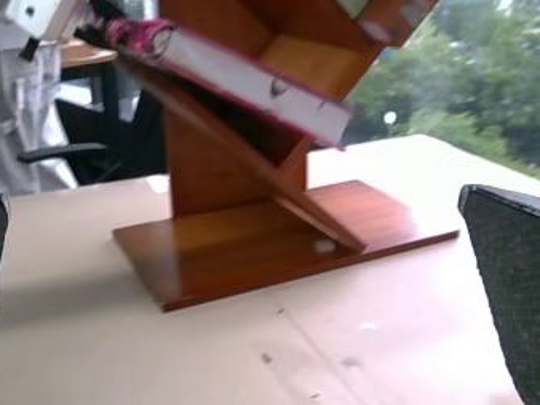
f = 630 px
farther from camera (pixel (135, 69) vs pixel (420, 157)): Pixel (420, 157)
depth to pixel (13, 16): 41.7cm
farther from lens, pixel (238, 308) or pixel (23, 10): Pixel (238, 308)
pixel (19, 101) z distance from camera: 111.4cm
depth at pixel (280, 82): 45.3cm
pixel (280, 82) distance from pixel (19, 101): 81.8cm
